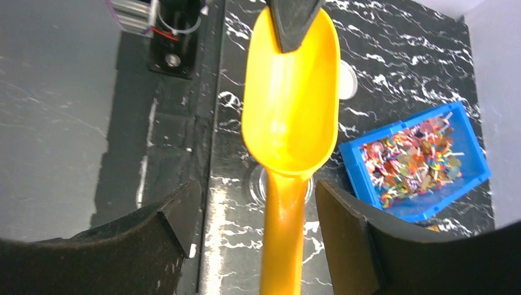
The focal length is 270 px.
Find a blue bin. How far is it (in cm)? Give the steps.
Position in the image: (415, 209)
Endpoints: (398, 122), (435, 214)
Span in the image = √((435 − 398)² + (214 − 122)²) = 99 px
Physical span ≈ 15.6 cm
Depth = focal length × physical span ÷ span in the image = 270 × 15.6 ÷ 99 = 42.5 cm
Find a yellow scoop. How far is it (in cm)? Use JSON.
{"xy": [290, 110], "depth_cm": 18.5}
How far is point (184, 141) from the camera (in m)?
0.41
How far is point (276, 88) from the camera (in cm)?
18.3
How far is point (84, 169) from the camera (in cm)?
34.7
